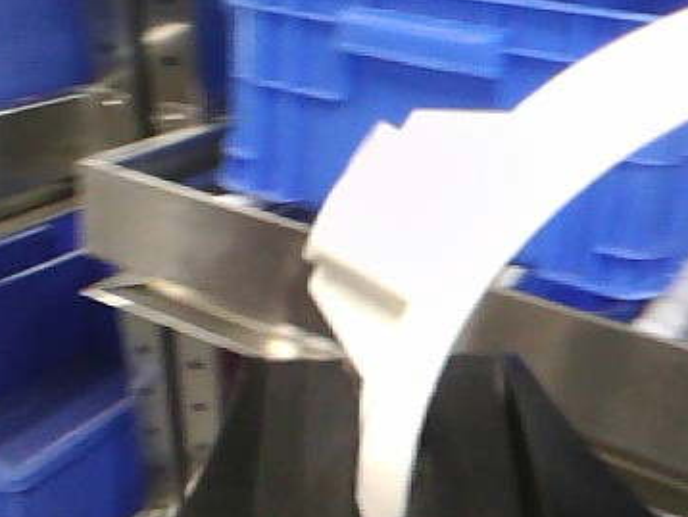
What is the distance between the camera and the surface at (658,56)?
10.4 centimeters.

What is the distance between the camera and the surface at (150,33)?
78.4 centimeters.

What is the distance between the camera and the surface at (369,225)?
12.2 centimeters.

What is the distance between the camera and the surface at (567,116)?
10.3 centimeters.

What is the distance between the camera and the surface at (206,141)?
75.9 centimeters.

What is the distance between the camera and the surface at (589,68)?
10.6 centimeters.

